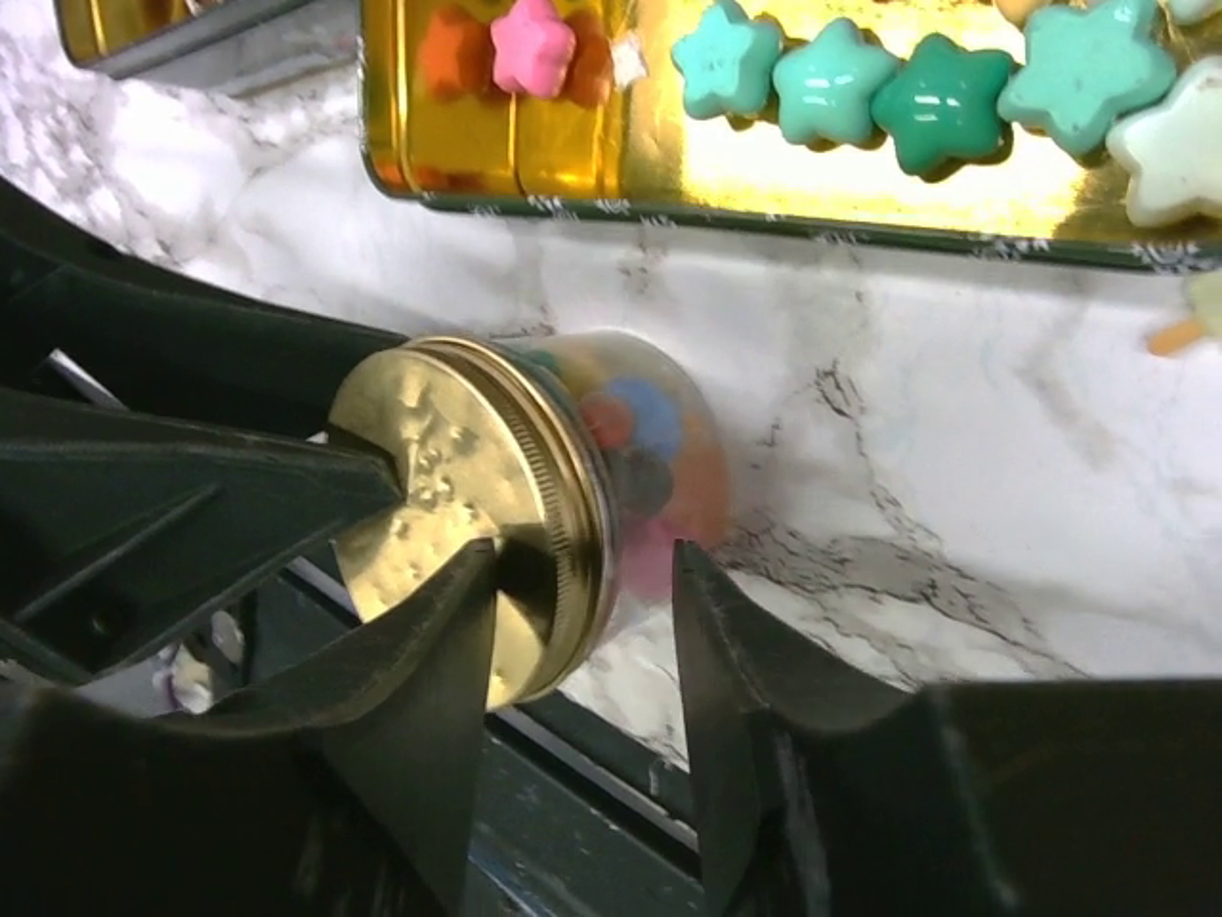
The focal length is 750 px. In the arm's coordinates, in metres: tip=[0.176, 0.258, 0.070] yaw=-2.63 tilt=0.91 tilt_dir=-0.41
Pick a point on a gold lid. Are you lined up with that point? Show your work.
Gold lid: at (489, 459)
Going straight down, the gripper lands at: (585, 561)
Gap right in the picture ≈ -0.017 m
Gap up in the picture ≈ 0.021 m
Picture right, in the arm's axes = (cos(yaw), sin(yaw)) = (cos(-2.63), sin(-2.63)) = (-0.872, -0.490)
Picture up, in the arm's axes = (-sin(yaw), cos(yaw)) = (0.490, -0.872)
Move = gap right · picture right + gap up · picture up = -0.017 · (-0.872, -0.490) + 0.021 · (0.490, -0.872) = (0.025, -0.010) m
Target = tip + move = (0.176, 0.258) + (0.025, -0.010) = (0.201, 0.248) m
Distance to move = √(0.025² + (-0.010)²) = 0.027 m
Lined up (within 0.02 m)? 0.027 ≥ 0.02, so no
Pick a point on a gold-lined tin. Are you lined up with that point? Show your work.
Gold-lined tin: at (655, 157)
Going straight down, the gripper lands at: (585, 561)
Gap right in the picture ≈ -0.019 m (measured in the arm's xy plane; from this camera angle, the point appears right of the landing spot)
Gap up in the picture ≈ 0.086 m
Picture right, in the arm's axes = (cos(yaw), sin(yaw)) = (cos(-2.63), sin(-2.63)) = (-0.872, -0.490)
Picture up, in the arm's axes = (-sin(yaw), cos(yaw)) = (0.490, -0.872)
Move = gap right · picture right + gap up · picture up = -0.019 · (-0.872, -0.490) + 0.086 · (0.490, -0.872) = (0.059, -0.066) m
Target = tip + move = (0.176, 0.258) + (0.059, -0.066) = (0.235, 0.192) m
Distance to move = √(0.059² + (-0.066)²) = 0.089 m
Lined up (within 0.02 m)? 0.089 ≥ 0.02, so no
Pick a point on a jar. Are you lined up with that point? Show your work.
Jar: at (569, 447)
Going straight down, the gripper lands at: (585, 561)
Gap right in the picture ≈ -0.004 m
Gap up in the picture ≈ 0.023 m
Picture right, in the arm's axes = (cos(yaw), sin(yaw)) = (cos(-2.63), sin(-2.63)) = (-0.872, -0.490)
Picture up, in the arm's axes = (-sin(yaw), cos(yaw)) = (0.490, -0.872)
Move = gap right · picture right + gap up · picture up = -0.004 · (-0.872, -0.490) + 0.023 · (0.490, -0.872) = (0.015, -0.018) m
Target = tip + move = (0.176, 0.258) + (0.015, -0.018) = (0.191, 0.240) m
Distance to move = √(0.015² + (-0.018)²) = 0.023 m
Lined up (within 0.02 m)? 0.023 ≥ 0.02, so no
